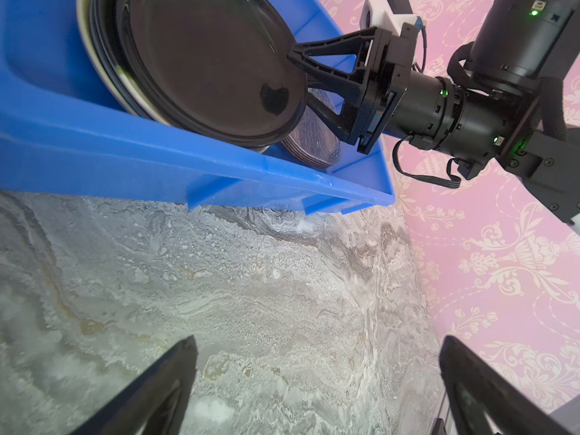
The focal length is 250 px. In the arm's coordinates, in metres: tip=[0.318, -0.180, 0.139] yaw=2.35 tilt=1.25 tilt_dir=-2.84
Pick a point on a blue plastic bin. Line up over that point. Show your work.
Blue plastic bin: pixel (53, 138)
Spot straight below the gripper: (155, 356)
Offset right in the picture ~ -0.089 m
Offset up in the picture ~ 0.049 m
Picture right, in the arm's axes = (cos(yaw), sin(yaw)) = (cos(2.35), sin(2.35)) = (-0.703, 0.711)
Picture up, in the arm's axes = (-sin(yaw), cos(yaw)) = (-0.711, -0.703)
Move = offset right * picture right + offset up * picture up = -0.089 * (-0.703, 0.711) + 0.049 * (-0.711, -0.703) = (0.028, -0.098) m
Target = tip + move = (0.318, -0.180) + (0.028, -0.098) = (0.346, -0.278) m
Distance to move = sqrt(0.028**2 + (-0.098)**2) = 0.102 m
Lined up before the move (within 0.02 m)? 0.102 >= 0.02, so no
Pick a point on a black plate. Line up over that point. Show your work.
Black plate: pixel (207, 40)
Spot straight below the gripper: (155, 356)
Offset right in the picture ~ -0.051 m (as if seen from straight overhead; perspective puts the point's pixel right of the landing spot)
Offset up in the picture ~ 0.203 m
Picture right, in the arm's axes = (cos(yaw), sin(yaw)) = (cos(2.35), sin(2.35)) = (-0.703, 0.711)
Picture up, in the arm's axes = (-sin(yaw), cos(yaw)) = (-0.711, -0.703)
Move = offset right * picture right + offset up * picture up = -0.051 * (-0.703, 0.711) + 0.203 * (-0.711, -0.703) = (-0.108, -0.179) m
Target = tip + move = (0.318, -0.180) + (-0.108, -0.179) = (0.210, -0.359) m
Distance to move = sqrt((-0.108)**2 + (-0.179)**2) = 0.209 m
Lined up before the move (within 0.02 m)? 0.209 >= 0.02, so no
